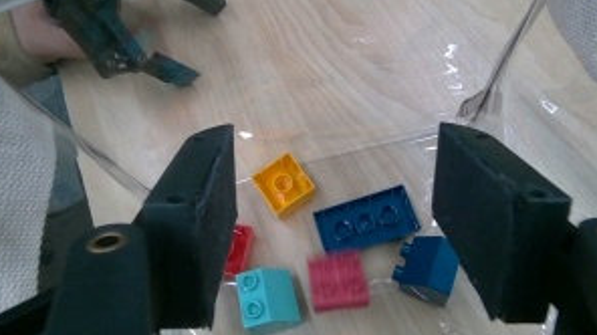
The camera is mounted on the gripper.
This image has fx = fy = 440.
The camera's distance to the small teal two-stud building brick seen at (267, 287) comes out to 10 inches.
